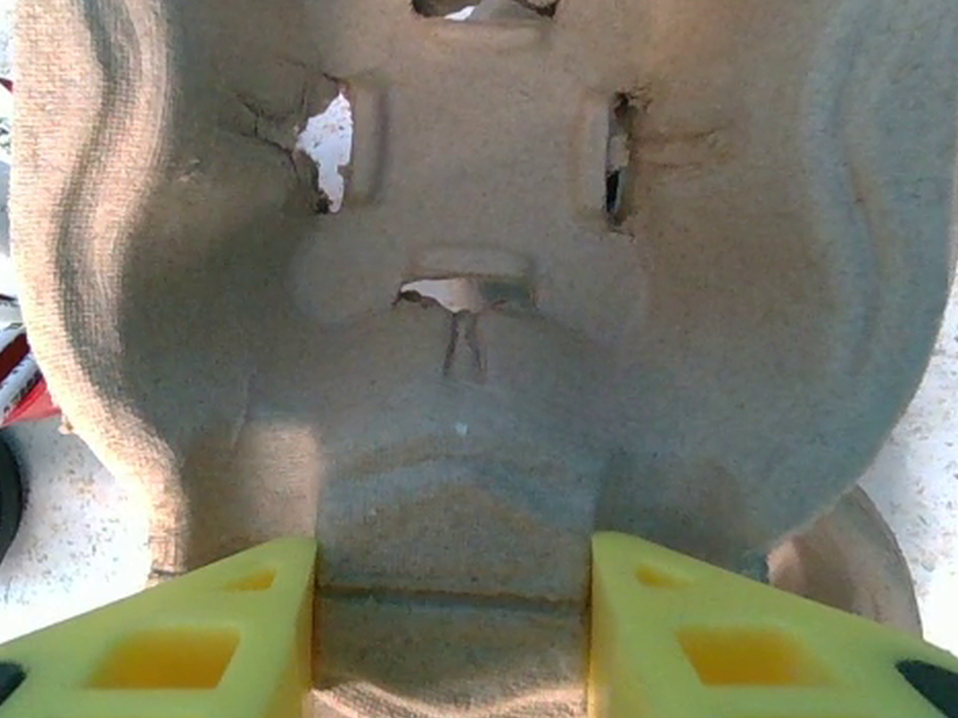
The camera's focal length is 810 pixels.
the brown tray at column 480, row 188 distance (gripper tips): 6.3 centimetres
